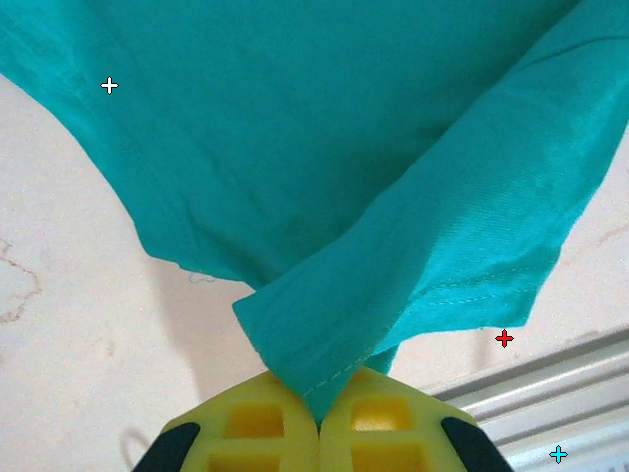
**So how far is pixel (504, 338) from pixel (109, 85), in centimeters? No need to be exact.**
about 26 centimeters

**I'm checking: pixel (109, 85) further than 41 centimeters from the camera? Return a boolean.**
false

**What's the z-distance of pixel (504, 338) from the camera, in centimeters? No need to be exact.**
about 24 centimeters

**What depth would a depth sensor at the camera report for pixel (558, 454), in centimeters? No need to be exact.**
about 28 centimeters

